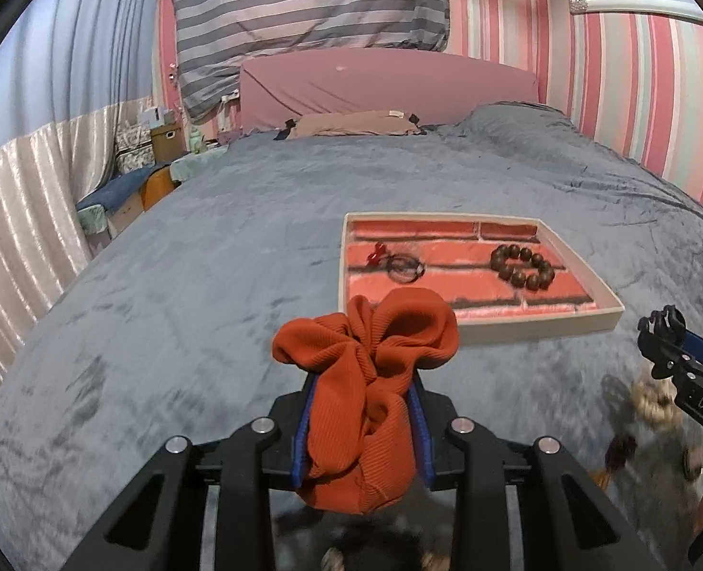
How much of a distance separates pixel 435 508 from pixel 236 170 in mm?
959

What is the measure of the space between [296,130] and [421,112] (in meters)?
0.77

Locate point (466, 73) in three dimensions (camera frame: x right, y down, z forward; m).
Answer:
(0.717, -1.365, 1.413)

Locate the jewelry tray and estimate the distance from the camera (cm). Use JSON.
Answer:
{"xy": [527, 322], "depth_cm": 23.5}

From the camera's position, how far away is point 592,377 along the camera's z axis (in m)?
0.20

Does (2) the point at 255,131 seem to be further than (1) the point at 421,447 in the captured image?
Yes

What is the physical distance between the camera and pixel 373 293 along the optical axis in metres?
0.33

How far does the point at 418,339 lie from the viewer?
4.07 inches

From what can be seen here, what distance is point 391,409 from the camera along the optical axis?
8.4 centimetres

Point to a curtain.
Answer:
(21, 209)

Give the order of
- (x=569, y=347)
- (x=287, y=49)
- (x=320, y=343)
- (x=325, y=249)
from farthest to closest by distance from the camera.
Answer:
(x=287, y=49) → (x=325, y=249) → (x=569, y=347) → (x=320, y=343)

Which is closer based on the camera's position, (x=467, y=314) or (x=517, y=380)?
(x=517, y=380)

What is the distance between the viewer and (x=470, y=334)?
0.801 feet

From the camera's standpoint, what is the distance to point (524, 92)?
1.42 metres

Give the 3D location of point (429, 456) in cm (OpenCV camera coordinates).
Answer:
(1.9, 4.3, 6.3)

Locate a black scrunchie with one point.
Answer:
(375, 553)

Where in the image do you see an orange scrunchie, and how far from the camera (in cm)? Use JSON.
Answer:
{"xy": [367, 362], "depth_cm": 9.6}

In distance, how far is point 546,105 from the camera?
4.251 feet

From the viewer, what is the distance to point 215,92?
4.840ft

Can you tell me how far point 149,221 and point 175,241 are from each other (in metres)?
0.21

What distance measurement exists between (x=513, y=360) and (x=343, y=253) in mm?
212
